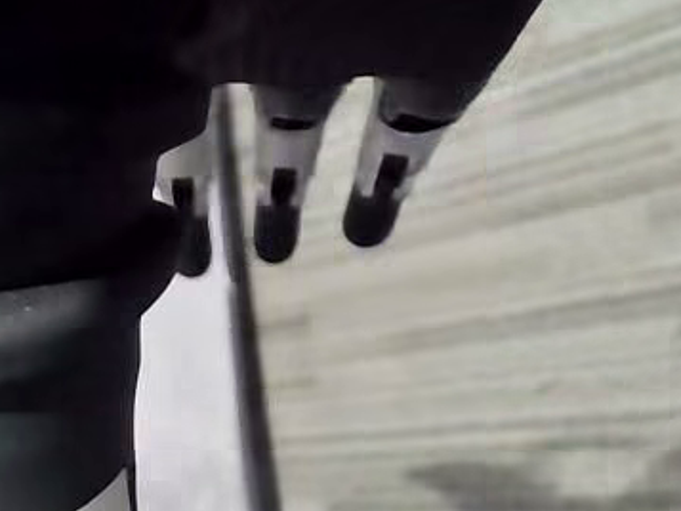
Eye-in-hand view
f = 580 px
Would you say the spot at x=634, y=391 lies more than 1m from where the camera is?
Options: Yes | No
No
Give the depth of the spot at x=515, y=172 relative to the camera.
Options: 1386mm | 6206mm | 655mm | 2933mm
655mm
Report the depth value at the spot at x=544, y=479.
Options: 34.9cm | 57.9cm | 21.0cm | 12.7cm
57.9cm
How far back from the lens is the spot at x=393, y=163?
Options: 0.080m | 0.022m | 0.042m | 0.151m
0.151m
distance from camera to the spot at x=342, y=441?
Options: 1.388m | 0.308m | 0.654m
0.654m
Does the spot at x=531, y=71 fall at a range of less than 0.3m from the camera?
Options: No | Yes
No
